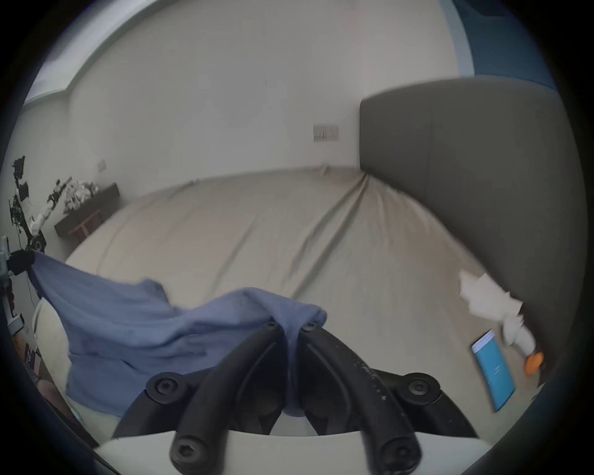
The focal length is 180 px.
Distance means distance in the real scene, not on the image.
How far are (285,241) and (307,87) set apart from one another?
1089 millimetres

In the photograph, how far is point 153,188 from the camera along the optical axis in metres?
1.169

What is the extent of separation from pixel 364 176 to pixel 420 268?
30.72 inches

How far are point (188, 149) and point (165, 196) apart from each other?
1.303 feet

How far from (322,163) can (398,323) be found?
116.6cm

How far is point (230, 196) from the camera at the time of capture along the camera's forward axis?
795mm

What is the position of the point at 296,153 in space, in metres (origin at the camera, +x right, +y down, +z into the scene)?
(-0.002, -0.594, 1.142)

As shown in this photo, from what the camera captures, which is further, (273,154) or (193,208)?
(273,154)

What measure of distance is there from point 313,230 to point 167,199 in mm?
987

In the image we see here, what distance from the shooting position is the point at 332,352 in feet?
0.218

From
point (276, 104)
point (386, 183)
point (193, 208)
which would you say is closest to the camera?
point (193, 208)

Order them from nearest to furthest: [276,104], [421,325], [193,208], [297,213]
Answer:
[421,325] < [297,213] < [193,208] < [276,104]

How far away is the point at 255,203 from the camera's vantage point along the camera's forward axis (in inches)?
27.68

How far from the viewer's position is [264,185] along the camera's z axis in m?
0.888

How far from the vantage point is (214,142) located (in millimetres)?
1046

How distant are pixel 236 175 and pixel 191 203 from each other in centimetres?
46.0

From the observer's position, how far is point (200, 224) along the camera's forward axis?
58.8 cm

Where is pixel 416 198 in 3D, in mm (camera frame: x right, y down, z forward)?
(480, -160, 593)

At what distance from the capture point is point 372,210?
0.583 m

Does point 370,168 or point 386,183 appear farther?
point 370,168

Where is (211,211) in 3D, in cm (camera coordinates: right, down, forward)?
(-35.7, -11.0, 67.3)

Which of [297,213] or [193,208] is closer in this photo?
[297,213]

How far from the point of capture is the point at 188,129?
3.145ft
